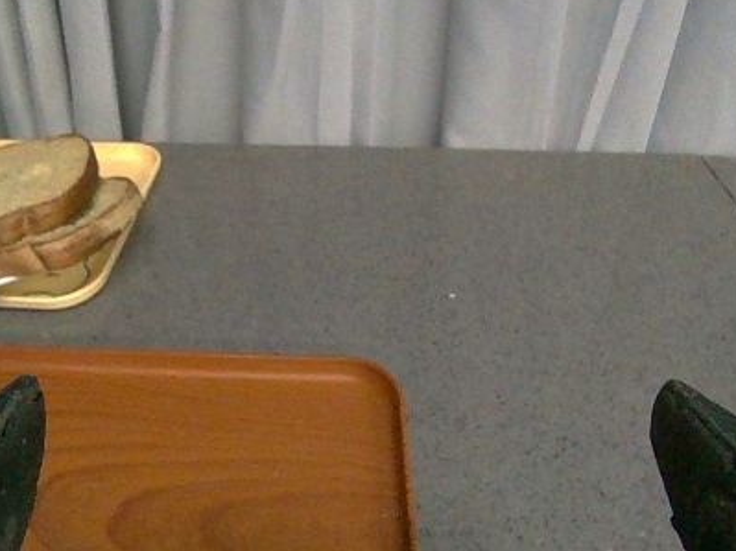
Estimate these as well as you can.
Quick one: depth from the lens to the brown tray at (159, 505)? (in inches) 14.3 in
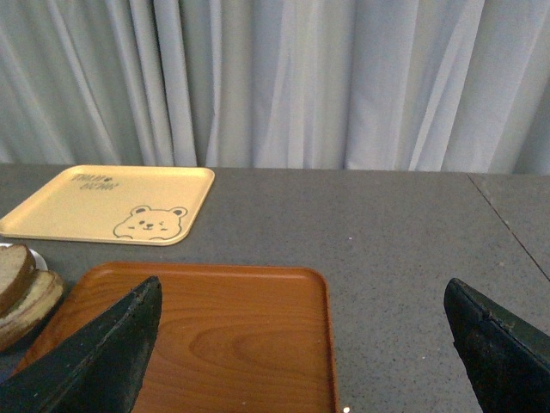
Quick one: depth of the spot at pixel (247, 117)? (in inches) 25.4 in
